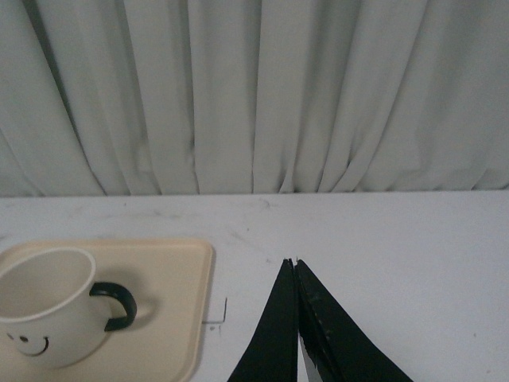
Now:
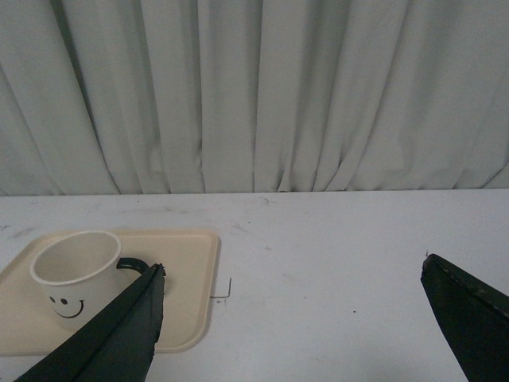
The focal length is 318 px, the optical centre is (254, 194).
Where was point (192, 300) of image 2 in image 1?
[182, 326]
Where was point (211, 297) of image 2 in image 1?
[204, 322]
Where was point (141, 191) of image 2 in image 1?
[129, 192]
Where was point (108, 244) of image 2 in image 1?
[80, 266]
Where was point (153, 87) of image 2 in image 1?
[137, 76]
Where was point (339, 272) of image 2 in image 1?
[350, 291]
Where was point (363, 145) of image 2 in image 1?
[376, 142]
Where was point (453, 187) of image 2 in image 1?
[473, 188]
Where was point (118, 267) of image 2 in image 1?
[92, 294]
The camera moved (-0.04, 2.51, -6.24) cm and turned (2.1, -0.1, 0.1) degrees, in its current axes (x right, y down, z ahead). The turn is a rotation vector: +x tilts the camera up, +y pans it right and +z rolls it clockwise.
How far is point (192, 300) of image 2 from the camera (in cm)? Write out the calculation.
In image 1: (182, 326)
Lens distortion: small
Corrected for the turn = (182, 326) rotated by (-2.1, 0.1, -0.1) degrees = (182, 340)
Parallax in y = 340 - 300 = 40 px
Pixels from centre = 340 - 194 = 146 px
Depth = (focal length * move down - pixels from centre * move ahead) / parallax = (318 * 2.51 - 146 * (-6.24)) / 40 = (798.18 - (-911.04)) / 40 = 1709.22 / 40 = 42.7 cm
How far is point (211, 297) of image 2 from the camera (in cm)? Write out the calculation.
In image 1: (204, 322)
Lens distortion: small
Corrected for the turn = (204, 322) rotated by (-2.1, 0.1, -0.1) degrees = (204, 336)
Parallax in y = 336 - 297 = 39 px
Pixels from centre = 336 - 194 = 142 px
Depth = (focal length * move down - pixels from centre * move ahead) / parallax = (318 * 2.51 - 142 * (-6.24)) / 39 = (798.18 - (-886.08)) / 39 = 1684.26 / 39 = 43.2 cm
